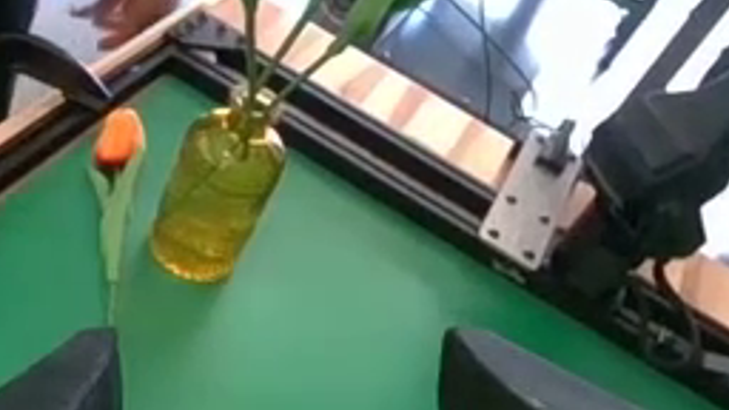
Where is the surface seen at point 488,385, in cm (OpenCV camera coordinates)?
(1.2, 1.8, 9.5)

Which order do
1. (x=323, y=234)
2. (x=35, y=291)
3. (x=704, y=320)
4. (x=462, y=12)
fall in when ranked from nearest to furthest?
(x=35, y=291) < (x=323, y=234) < (x=704, y=320) < (x=462, y=12)

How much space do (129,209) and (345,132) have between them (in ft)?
0.749

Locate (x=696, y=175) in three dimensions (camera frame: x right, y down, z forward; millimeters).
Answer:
(213, -19, 654)

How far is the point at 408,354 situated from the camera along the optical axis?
2.050 ft

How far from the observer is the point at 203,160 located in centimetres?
54.8

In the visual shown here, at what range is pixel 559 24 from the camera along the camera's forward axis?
3076 mm

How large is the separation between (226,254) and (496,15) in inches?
98.52

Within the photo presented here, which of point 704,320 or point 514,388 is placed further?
point 704,320

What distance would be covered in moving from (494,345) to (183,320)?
0.481m

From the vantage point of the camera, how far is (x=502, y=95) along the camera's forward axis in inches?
102.35

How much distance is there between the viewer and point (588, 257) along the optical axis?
0.708 meters

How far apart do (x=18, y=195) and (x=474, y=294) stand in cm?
33.4

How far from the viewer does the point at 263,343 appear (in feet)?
1.900

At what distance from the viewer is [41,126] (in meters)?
0.616

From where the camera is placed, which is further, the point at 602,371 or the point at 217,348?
the point at 602,371

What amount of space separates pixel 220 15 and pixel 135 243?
0.289 meters

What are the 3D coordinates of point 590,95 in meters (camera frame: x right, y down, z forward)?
(0.626, -0.312, 2.784)

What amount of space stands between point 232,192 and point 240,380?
113 mm

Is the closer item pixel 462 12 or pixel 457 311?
pixel 457 311

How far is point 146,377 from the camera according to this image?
1.709 feet

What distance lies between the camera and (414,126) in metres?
0.826

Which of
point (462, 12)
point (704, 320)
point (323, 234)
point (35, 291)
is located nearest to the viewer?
point (35, 291)
